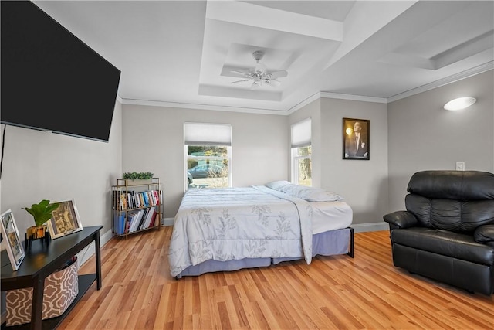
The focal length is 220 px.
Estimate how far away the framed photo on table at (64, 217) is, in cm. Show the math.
Edge pixels: (57, 202), (67, 235)
True size: about 28.5 cm
Size in the image = sqrt((67 - 57)^2 + (235 - 202)^2) = 34 px
Distance = focal length * true size / size in the image = 220 * 28.5 / 34 = 184.4 cm
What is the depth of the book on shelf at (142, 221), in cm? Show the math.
Edge pixels: (146, 209), (138, 230)
True size: about 38.9 cm
Size in the image = sqrt((146 - 138)^2 + (230 - 209)^2) = 22 px
Distance = focal length * true size / size in the image = 220 * 38.9 / 22 = 389.0 cm
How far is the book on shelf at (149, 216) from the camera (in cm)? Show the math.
Edge pixels: (154, 206), (146, 228)
True size: about 40.1 cm
Size in the image = sqrt((154 - 146)^2 + (228 - 206)^2) = 23 px
Distance = focal length * true size / size in the image = 220 * 40.1 / 23 = 383.6 cm
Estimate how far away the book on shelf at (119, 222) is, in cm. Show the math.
Edge pixels: (120, 213), (120, 234)
True size: about 33.9 cm
Size in the image = 234 - 213 = 21 px
Distance = focal length * true size / size in the image = 220 * 33.9 / 21 = 355.1 cm
